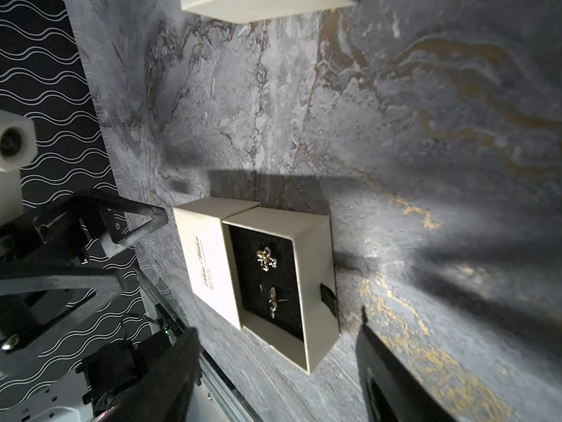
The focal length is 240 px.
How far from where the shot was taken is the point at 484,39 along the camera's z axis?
7.1cm

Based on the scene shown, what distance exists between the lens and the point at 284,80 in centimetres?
12.8

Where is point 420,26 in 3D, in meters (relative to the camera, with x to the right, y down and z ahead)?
(0.048, -0.060, 0.081)

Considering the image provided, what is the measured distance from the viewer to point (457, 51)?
7.6 centimetres

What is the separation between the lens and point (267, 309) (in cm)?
15.7

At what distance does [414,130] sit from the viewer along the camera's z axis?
0.090 m

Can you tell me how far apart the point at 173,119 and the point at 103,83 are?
0.291m

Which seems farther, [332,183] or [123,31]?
[123,31]

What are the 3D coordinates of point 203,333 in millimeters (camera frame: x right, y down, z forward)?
(-119, 174, 364)

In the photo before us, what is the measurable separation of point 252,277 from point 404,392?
110 mm

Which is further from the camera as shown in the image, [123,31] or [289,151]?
[123,31]

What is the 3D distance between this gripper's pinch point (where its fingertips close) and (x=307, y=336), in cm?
3.3

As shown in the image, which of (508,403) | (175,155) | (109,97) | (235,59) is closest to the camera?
(508,403)

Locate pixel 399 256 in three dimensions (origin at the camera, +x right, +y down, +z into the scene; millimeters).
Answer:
(54, 19, 108)

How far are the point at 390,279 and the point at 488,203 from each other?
0.051 metres

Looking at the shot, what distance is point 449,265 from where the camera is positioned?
3.72 inches

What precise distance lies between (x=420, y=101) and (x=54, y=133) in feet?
2.427

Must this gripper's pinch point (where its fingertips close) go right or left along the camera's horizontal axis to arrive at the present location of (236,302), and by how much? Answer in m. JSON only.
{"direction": "left", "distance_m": 0.031}

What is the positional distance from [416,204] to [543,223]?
3.6cm

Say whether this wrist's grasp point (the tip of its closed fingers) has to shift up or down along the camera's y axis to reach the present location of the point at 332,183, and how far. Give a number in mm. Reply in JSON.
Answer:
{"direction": "up", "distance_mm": 62}

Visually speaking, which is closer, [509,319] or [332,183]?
[509,319]

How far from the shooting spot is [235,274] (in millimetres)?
164

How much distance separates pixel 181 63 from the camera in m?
0.199

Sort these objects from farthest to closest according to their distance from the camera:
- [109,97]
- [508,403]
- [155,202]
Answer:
1. [109,97]
2. [155,202]
3. [508,403]

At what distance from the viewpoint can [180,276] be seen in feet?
1.215

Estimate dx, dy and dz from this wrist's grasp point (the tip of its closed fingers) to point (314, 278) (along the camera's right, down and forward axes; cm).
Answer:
(1.7, -1.6, 2.8)

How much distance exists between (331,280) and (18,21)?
0.780 metres
